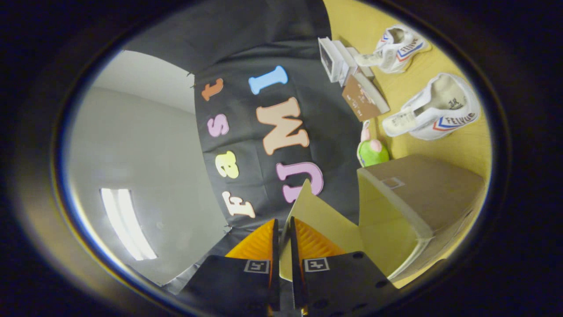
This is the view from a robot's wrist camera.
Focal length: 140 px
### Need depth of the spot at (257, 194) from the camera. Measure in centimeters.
113.4 cm

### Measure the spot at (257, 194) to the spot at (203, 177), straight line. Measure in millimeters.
1098 mm

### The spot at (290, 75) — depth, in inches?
32.9 in

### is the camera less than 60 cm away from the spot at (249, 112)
No

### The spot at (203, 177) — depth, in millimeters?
1765 mm

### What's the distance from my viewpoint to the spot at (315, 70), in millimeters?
754 mm

